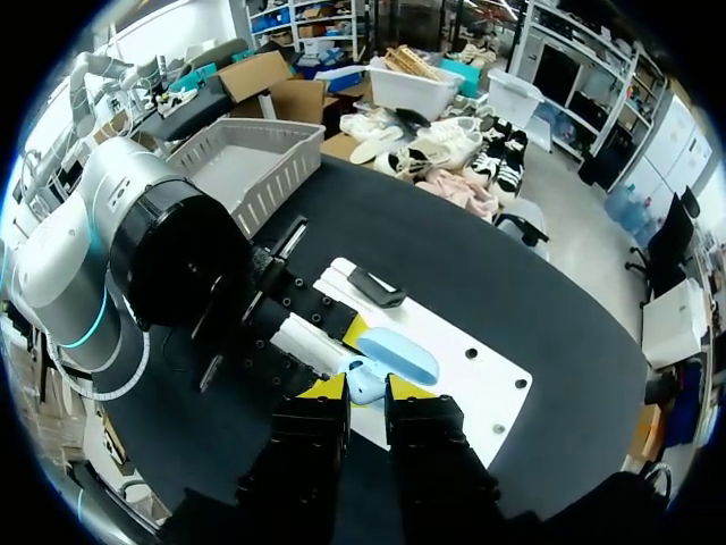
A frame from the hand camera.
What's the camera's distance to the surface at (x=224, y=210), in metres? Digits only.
0.096

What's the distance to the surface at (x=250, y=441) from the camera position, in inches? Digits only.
8.5

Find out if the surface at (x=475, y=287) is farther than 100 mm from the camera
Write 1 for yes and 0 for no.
1

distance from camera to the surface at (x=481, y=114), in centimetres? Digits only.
81.1

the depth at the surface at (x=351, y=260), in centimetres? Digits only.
31.2

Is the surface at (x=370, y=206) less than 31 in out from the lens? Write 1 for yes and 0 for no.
1

